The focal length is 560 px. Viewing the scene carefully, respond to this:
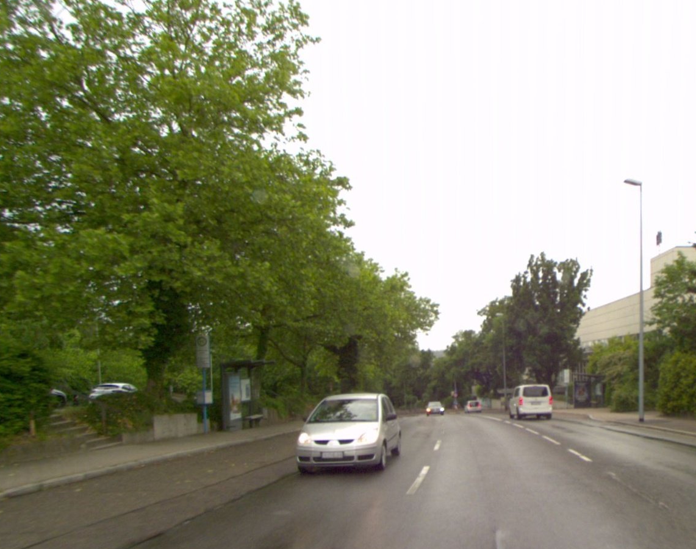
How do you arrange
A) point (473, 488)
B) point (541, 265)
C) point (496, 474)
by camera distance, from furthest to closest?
point (541, 265) > point (496, 474) > point (473, 488)

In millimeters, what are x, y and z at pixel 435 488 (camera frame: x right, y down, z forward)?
(1424, 3484, 8641)

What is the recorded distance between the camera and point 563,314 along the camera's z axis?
51278 mm

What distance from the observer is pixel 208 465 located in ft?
44.5

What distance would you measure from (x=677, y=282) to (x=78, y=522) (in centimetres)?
3391

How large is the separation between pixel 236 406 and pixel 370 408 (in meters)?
12.3

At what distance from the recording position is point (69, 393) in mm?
16804

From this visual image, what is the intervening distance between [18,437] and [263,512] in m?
8.39

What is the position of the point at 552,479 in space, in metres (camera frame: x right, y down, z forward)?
(3.49, 3.44, 8.61)

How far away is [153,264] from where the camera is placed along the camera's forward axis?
53.7 ft

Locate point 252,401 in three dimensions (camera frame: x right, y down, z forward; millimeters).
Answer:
(-3917, 5651, 25443)

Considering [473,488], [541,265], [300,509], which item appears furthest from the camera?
[541,265]

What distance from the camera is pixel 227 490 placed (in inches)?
398

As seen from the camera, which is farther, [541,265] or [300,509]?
[541,265]

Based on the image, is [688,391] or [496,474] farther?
[688,391]

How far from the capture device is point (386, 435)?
1104 centimetres

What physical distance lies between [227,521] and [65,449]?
27.3ft

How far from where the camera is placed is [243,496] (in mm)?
9295

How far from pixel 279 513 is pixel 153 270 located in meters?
10.7

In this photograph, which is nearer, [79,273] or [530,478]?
[530,478]

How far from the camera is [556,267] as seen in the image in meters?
55.4

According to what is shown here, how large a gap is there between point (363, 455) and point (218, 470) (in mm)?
4001

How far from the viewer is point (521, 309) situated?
53.0m
